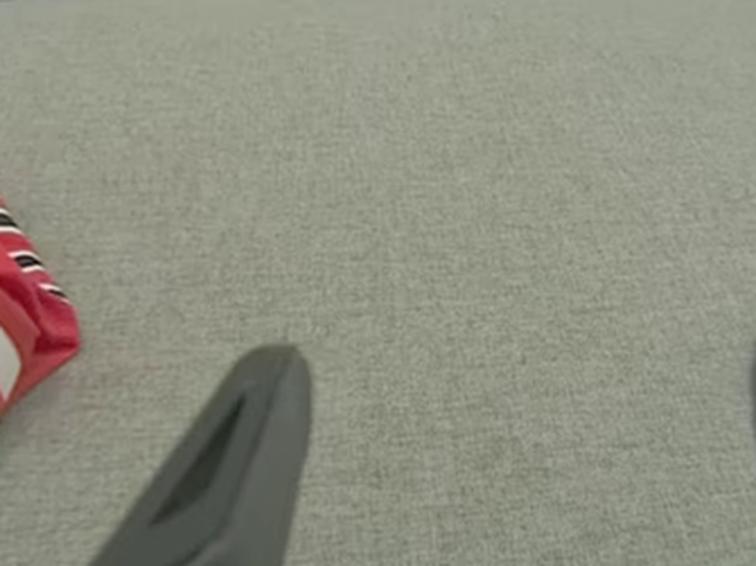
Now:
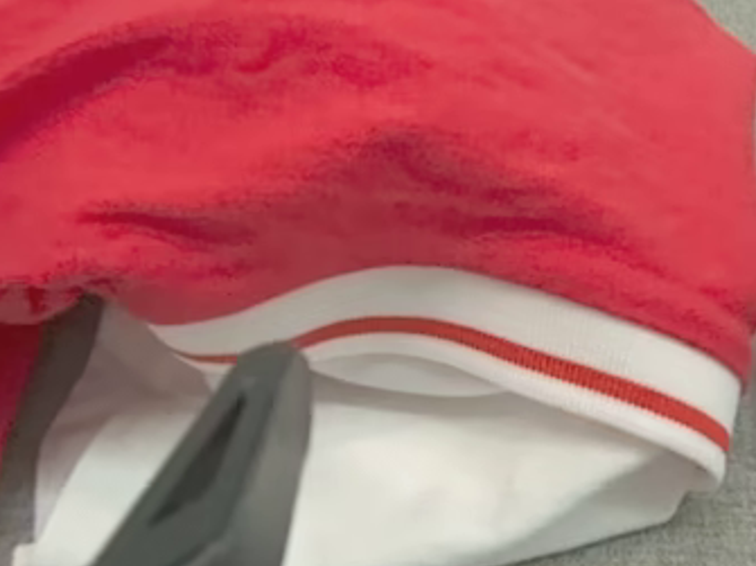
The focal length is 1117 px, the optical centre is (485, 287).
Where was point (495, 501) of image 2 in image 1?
hidden
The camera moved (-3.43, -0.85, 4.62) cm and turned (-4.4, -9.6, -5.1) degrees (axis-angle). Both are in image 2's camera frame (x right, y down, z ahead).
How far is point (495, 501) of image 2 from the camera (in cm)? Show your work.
Same point in image 1: hidden, so can't triangulate
Depth by eye ~ 18.3 cm
